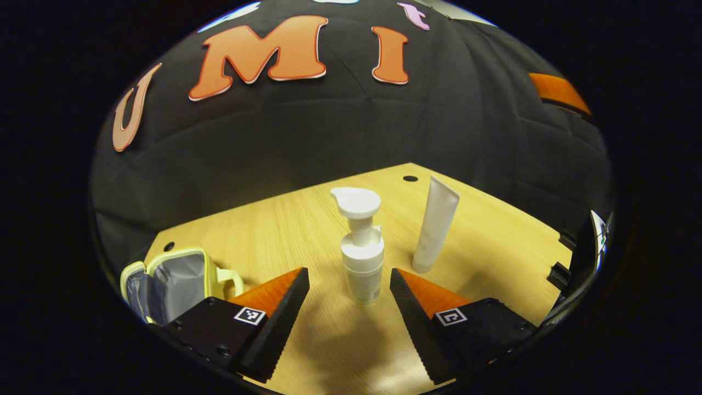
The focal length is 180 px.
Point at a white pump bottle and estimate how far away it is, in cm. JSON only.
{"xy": [357, 199], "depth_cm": 14.4}
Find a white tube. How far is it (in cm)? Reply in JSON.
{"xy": [442, 201], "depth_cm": 19.2}
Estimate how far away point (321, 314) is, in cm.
20.5
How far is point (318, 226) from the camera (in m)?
0.407
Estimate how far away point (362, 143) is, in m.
0.592
